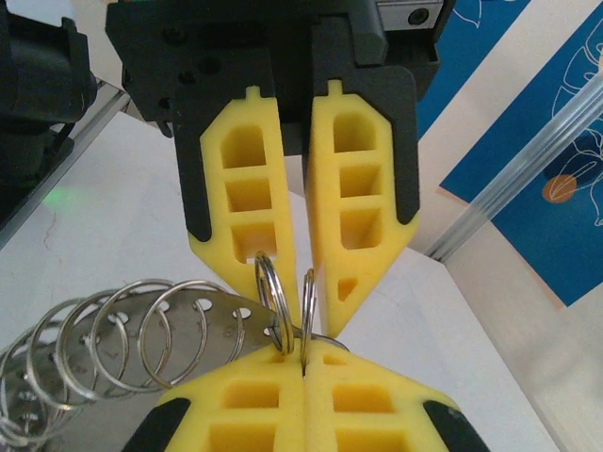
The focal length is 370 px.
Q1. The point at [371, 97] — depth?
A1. 92 millimeters

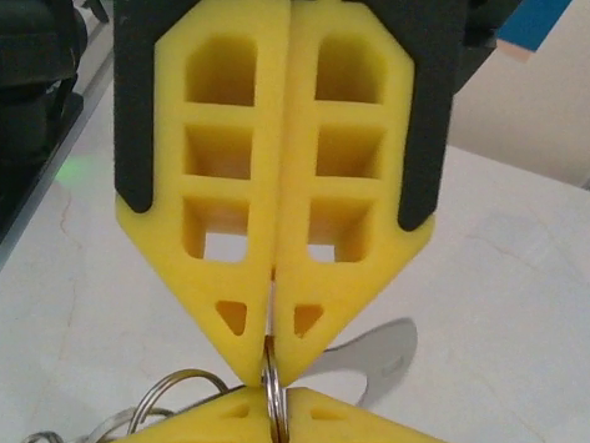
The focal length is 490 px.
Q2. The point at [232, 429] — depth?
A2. 72 millimeters

